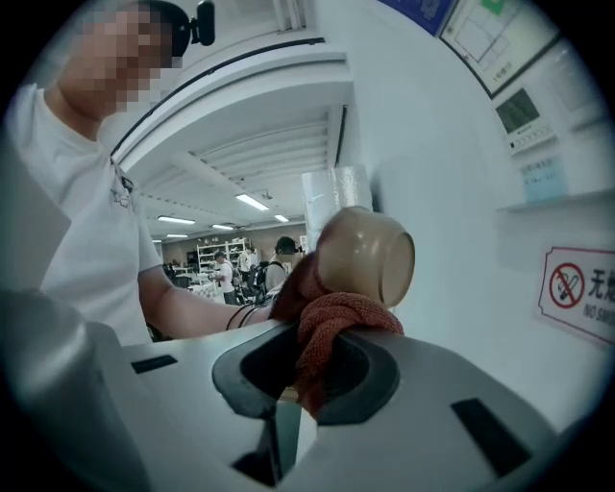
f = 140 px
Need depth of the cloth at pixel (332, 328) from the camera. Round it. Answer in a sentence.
The camera is 8 cm from the cloth at pixel (332, 328).
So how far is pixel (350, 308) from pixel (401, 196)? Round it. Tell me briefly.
64 cm or so.
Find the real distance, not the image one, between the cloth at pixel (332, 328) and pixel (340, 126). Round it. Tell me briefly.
roughly 177 cm
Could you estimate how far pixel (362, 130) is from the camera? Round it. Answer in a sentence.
The camera is 81 cm from pixel (362, 130).
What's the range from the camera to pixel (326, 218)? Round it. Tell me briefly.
Looks like 75 cm.
